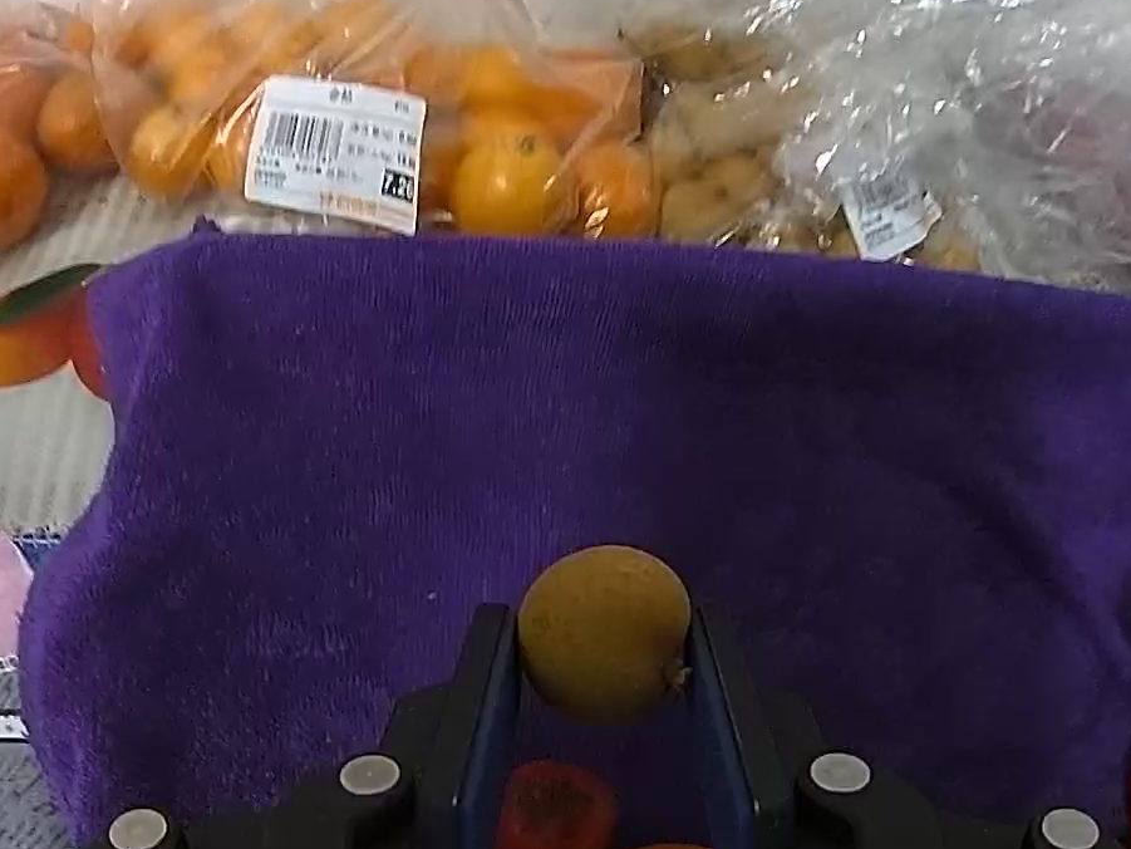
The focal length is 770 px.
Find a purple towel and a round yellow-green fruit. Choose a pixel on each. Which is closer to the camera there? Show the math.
Purple towel: at (937, 492), depth ≈ 19.2 cm
Round yellow-green fruit: at (601, 623), depth ≈ 11.0 cm
Comparison: 11.0 < 19.2
Closer to the camera: round yellow-green fruit
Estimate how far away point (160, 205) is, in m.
0.206
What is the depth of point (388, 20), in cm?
18.6
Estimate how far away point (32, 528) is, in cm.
14.7
